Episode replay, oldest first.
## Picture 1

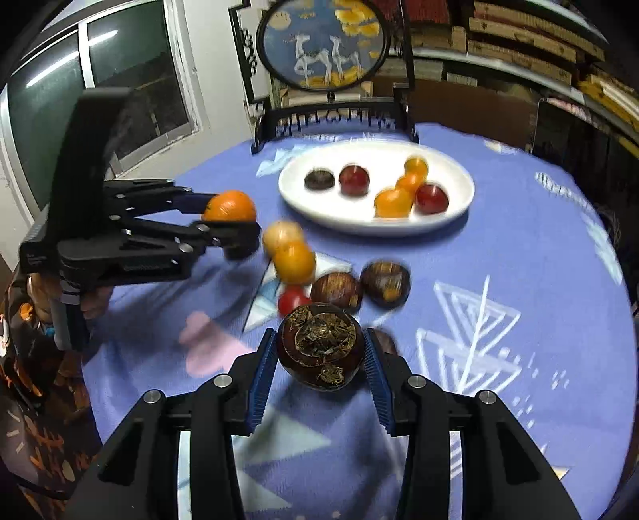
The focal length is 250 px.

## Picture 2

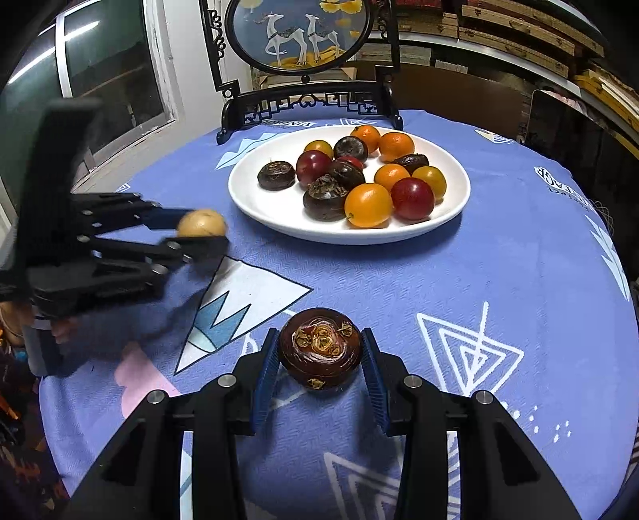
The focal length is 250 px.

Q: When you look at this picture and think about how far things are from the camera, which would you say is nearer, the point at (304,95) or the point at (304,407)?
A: The point at (304,407)
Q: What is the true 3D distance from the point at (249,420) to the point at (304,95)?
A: Approx. 56.2 cm
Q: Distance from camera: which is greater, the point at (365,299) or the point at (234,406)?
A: The point at (365,299)
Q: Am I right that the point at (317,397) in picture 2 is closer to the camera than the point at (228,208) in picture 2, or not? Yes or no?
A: Yes
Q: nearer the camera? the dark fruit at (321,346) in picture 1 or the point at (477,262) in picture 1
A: The dark fruit at (321,346) in picture 1
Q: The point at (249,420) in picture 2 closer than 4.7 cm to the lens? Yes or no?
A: No
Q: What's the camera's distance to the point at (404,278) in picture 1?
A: Approx. 18.3 cm
